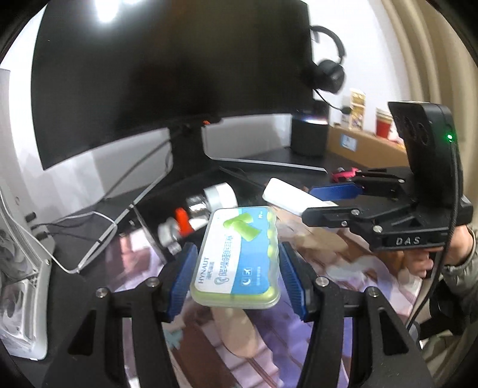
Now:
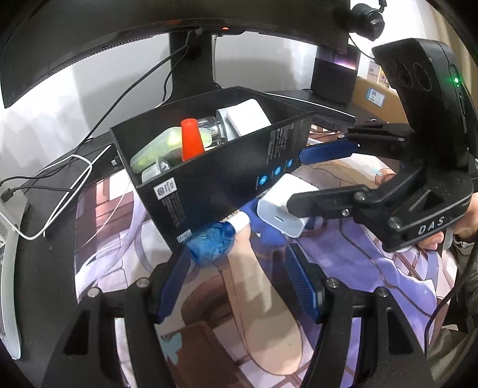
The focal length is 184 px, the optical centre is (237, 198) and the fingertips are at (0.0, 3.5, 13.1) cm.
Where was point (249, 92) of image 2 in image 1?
[227, 173]
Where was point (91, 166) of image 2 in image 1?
[116, 225]
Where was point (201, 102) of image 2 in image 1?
[194, 182]
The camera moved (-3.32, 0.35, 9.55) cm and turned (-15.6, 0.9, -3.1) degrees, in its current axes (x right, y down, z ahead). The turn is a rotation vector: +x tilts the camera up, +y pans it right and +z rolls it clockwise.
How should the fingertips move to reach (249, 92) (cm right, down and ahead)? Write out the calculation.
In image 1: (227, 173)
Lens distortion: too large to triangulate
Depth ≈ 20.7 cm
Right of the camera ≈ 1.5 cm
Down from the camera ≈ -13.6 cm
Offset = (right, down, depth) − fingertips = (1.5, -13.6, 20.7) − (0.0, 3.5, 13.1) = (1.5, -17.1, 7.6) cm
Between the fingers? no
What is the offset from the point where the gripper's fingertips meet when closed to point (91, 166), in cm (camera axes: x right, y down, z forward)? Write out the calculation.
In image 1: (116, 225)
Lens distortion: too large to triangulate
Depth ≈ 18.5 cm
Right of the camera ≈ -19.5 cm
Down from the camera ≈ -4.3 cm
Offset = (right, down, depth) − fingertips = (-19.5, -4.3, 18.5) − (0.0, 3.5, 13.1) = (-19.5, -7.8, 5.4) cm
Between the fingers? no
